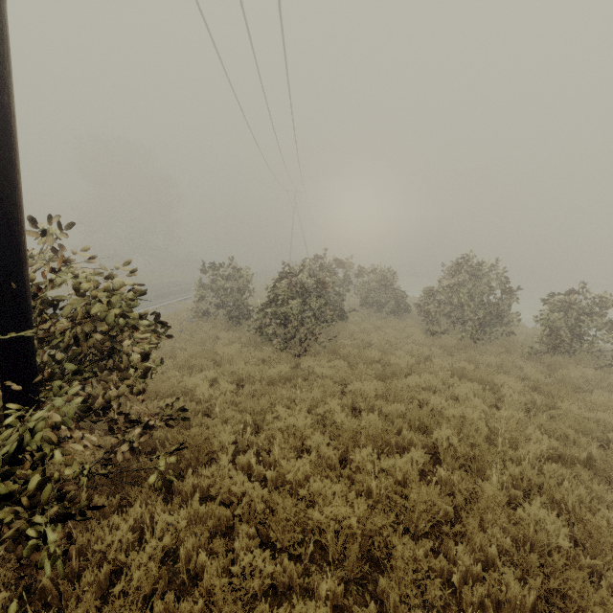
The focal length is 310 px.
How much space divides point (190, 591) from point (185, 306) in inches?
610

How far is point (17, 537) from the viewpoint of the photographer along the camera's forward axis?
2721 millimetres

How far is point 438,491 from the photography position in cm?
447

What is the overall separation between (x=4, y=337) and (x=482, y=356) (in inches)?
434

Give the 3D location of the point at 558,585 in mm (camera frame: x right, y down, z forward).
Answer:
(2601, 2877, 3158)

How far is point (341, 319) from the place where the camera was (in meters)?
14.3

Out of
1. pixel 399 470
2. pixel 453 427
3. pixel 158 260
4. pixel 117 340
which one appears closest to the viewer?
pixel 117 340

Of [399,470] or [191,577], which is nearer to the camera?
[191,577]

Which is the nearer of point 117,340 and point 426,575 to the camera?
point 426,575

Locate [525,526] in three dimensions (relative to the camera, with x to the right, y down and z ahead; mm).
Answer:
(2685, 2696, 3760)

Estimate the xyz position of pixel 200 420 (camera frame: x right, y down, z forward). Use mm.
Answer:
(-2098, 2249, 6074)

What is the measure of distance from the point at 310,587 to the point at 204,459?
257cm

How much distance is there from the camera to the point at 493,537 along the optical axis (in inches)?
149

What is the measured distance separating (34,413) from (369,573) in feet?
12.1

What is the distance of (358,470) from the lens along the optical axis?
4.88m

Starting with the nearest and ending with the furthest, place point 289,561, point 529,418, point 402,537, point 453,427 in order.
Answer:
point 289,561, point 402,537, point 453,427, point 529,418

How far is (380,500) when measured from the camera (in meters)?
4.47

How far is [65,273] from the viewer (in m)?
3.39

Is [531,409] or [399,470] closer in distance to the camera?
[399,470]
